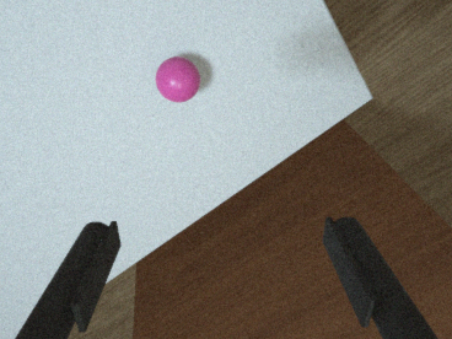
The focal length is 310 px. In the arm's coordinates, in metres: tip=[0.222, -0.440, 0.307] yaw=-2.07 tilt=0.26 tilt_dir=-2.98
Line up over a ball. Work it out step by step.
Ball: pixel (177, 79)
Spot straight below the gripper: (175, 28)
Offset right in the picture ≈ -0.004 m
Offset up in the picture ≈ -0.033 m
Picture right, in the arm's axes = (cos(yaw), sin(yaw)) = (cos(-2.07), sin(-2.07)) = (-0.479, -0.878)
Picture up, in the arm's axes = (-sin(yaw), cos(yaw)) = (0.878, -0.479)
Move = offset right * picture right + offset up * picture up = -0.004 * (-0.479, -0.878) + (-0.033) * (0.878, -0.479) = (-0.027, 0.019) m
New position = tip + move = (0.222, -0.440) + (-0.027, 0.019) = (0.195, -0.421) m
Length of the move = sqrt((-0.027)^2 + 0.019^2) = 0.033 m
Lined up before the move (within 0.02 m)? 0.033 >= 0.02, so no
